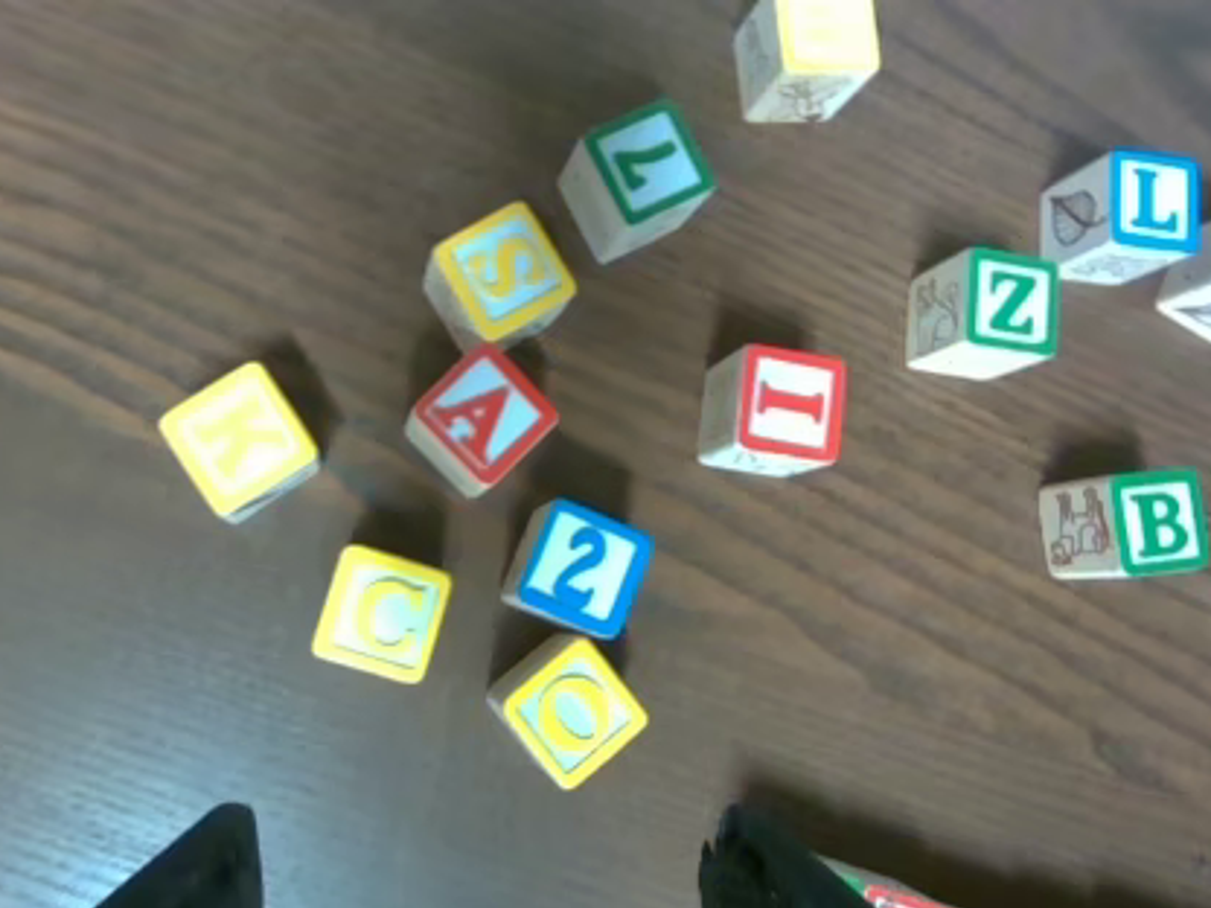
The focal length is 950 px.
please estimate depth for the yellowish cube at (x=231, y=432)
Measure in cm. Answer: 24.2 centimeters
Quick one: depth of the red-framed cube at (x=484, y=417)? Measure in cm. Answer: 25.2 centimeters
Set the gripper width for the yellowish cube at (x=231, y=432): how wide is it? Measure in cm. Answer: 3.1 centimeters
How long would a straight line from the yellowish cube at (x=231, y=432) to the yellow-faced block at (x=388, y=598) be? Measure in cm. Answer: 5.9 centimeters
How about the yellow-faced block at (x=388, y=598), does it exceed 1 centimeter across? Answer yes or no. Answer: Yes
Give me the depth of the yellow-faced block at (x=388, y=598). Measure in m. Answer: 0.245 meters
